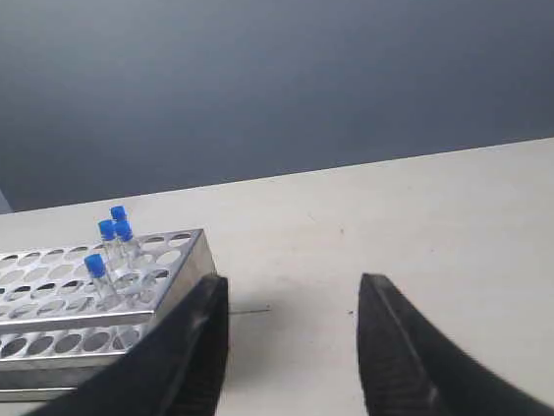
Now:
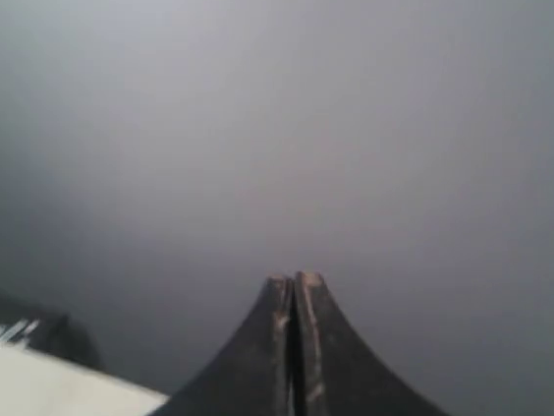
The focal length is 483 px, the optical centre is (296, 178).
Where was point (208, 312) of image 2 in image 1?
[234, 131]
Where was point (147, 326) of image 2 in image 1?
[189, 172]
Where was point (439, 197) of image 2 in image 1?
out of view
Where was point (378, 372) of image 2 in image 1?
on the gripper
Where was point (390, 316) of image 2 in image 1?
[397, 49]
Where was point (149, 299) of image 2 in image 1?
[179, 145]
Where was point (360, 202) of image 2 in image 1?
out of view
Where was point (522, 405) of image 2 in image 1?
[549, 76]
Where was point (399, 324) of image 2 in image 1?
[408, 53]
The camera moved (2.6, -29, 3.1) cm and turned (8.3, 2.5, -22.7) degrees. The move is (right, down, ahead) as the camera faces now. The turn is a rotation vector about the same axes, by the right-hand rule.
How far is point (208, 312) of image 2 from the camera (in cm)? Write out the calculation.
Match in image 1: (234, 131)
Lens distortion: small
Corrected for the turn = (234, 131) rotated by (-8.3, -2.5, 22.7) degrees = (223, 175)
Shift in y = 175 − 312 = -137 px
Pixels from centre = 175 − 178 = -3 px
Depth = (focal length × move down − pixels from centre × move ahead) ÷ shift = (483 × (-29) − (-3) × 3.1) ÷ (-137) = (-14007 − (-9.3)) ÷ (-137) = -13997.7 ÷ (-137) = 102.2 cm
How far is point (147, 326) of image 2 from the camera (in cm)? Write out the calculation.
Match in image 1: (189, 172)
Lens distortion: small
Corrected for the turn = (189, 172) rotated by (-8.3, -2.5, 22.7) degrees = (164, 195)
Shift in y = 195 − 326 = -131 px
Pixels from centre = 195 − 178 = 17 px
Depth = (focal length × move down − pixels from centre × move ahead) ÷ shift = (483 × (-29) − 17 × 3.1) ÷ (-131) = (-14007 − 52.7) ÷ (-131) = -14059.7 ÷ (-131) = 107.3 cm
